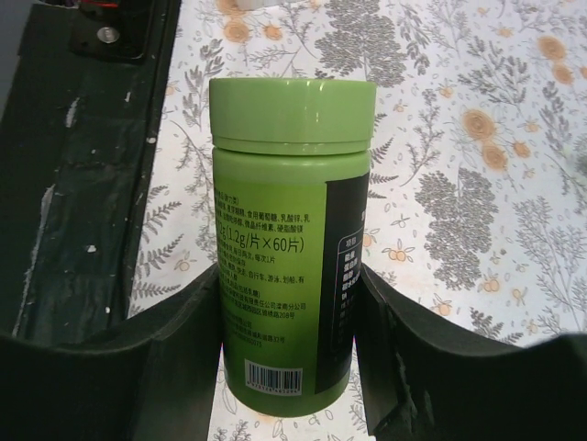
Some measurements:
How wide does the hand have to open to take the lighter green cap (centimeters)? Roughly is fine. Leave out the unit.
2
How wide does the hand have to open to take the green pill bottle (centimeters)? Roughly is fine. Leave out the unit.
4
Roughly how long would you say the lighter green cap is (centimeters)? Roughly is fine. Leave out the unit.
5
